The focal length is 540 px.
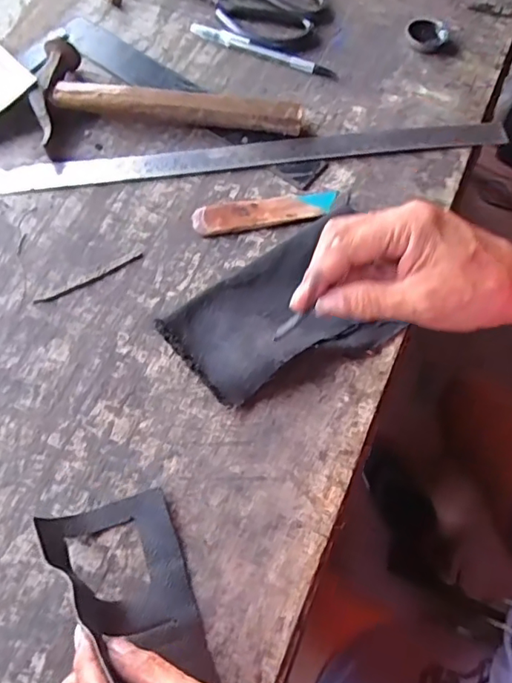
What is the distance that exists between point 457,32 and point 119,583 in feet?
1.966

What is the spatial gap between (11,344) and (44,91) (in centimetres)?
23.9

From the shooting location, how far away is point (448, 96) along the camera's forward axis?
0.537 meters

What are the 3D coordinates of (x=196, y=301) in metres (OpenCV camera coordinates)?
(-0.047, -0.030, 0.427)

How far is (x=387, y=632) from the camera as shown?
0.500 metres

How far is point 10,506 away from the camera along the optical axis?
36.0cm

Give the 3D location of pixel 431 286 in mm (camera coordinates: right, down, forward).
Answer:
(97, -30, 302)

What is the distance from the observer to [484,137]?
51.4 centimetres

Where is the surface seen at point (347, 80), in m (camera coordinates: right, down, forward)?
(0.089, -0.251, 0.540)

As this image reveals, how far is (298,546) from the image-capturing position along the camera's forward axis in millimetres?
355

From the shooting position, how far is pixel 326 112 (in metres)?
0.526

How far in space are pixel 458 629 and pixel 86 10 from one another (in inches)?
35.68

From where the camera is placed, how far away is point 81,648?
0.284 metres

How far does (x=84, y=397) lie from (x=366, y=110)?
1.212 ft

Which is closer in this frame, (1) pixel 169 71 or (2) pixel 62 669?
(2) pixel 62 669

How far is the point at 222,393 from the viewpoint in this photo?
15.32 inches

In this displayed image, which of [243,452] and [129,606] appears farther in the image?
[243,452]

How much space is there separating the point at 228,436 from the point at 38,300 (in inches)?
7.29

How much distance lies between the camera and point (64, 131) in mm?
496

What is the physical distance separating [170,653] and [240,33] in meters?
0.548

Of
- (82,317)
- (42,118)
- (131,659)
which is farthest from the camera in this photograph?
(42,118)

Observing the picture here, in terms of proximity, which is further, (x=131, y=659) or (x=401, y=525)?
(x=401, y=525)

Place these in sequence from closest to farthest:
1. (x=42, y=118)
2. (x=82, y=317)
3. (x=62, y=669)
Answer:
(x=62, y=669)
(x=82, y=317)
(x=42, y=118)
